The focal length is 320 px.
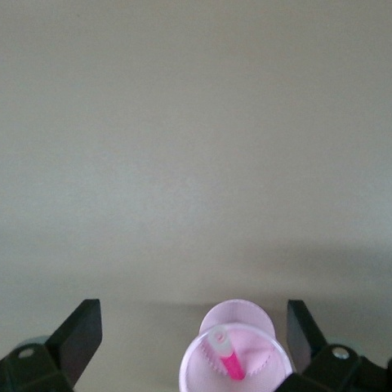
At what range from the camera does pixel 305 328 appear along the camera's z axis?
119 mm

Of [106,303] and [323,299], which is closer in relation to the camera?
[323,299]

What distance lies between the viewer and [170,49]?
0.382 m

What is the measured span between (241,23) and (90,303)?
356 millimetres

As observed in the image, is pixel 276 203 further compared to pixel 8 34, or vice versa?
pixel 8 34

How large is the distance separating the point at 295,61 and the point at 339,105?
0.072 metres

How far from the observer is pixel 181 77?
1.235ft

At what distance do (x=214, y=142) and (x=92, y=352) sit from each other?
26.5cm

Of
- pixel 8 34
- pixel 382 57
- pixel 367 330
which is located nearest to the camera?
pixel 367 330

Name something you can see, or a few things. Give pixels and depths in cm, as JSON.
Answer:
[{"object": "cup", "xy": [264, 364], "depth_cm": 31.7}]

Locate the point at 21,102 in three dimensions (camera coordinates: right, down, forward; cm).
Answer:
(-21.5, -11.5, 40.1)

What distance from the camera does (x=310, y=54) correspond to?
358 millimetres

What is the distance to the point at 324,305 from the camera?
1.076ft

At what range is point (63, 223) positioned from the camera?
378mm

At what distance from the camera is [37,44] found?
1.336ft

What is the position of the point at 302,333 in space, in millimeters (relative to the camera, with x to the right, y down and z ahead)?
(41, 53, 119)

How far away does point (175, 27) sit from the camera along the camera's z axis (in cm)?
38.4

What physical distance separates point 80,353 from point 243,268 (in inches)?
9.30
